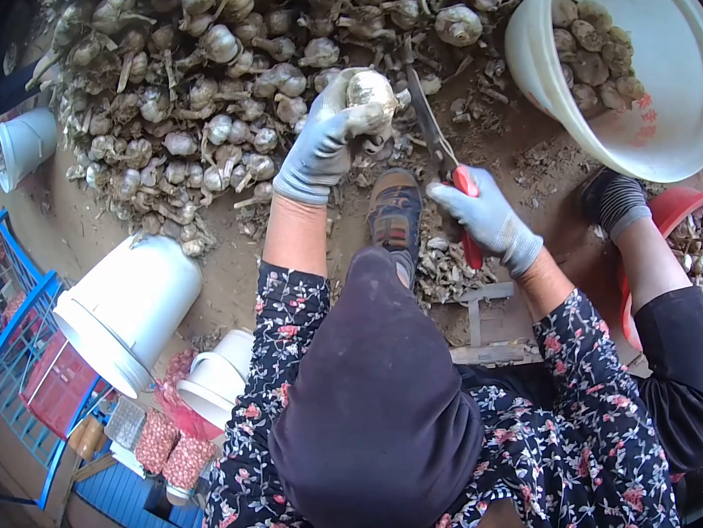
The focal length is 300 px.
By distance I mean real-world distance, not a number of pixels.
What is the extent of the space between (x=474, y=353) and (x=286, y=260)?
33.4cm

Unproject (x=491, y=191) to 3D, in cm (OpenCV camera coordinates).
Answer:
(13.8, -7.4, 27.3)

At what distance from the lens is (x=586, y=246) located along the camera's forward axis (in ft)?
1.48

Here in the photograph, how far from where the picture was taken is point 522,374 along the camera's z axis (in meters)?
0.38

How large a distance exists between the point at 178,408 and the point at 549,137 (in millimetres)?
1459

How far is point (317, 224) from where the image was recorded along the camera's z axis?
12.53 inches

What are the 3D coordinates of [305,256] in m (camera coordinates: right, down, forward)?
(-0.048, -0.008, 0.312)

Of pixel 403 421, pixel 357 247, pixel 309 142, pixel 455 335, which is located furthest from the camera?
pixel 455 335

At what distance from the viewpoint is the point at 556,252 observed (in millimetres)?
485

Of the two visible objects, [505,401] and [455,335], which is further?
[455,335]

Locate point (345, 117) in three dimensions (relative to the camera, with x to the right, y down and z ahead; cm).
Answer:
(-0.7, -11.8, 22.5)

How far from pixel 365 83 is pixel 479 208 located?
0.504 feet

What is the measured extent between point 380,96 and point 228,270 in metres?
0.63

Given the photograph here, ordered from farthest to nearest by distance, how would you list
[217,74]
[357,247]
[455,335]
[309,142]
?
[455,335]
[357,247]
[217,74]
[309,142]

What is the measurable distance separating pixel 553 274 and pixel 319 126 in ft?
0.87

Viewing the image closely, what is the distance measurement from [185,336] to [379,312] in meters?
1.05

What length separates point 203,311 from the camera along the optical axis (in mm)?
899

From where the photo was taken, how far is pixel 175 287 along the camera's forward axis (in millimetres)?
668

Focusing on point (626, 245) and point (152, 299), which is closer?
point (626, 245)

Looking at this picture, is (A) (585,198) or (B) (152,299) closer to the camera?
(A) (585,198)

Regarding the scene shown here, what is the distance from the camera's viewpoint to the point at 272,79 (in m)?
0.38

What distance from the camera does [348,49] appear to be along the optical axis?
38.1 centimetres

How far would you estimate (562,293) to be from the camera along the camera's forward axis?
24.7 centimetres
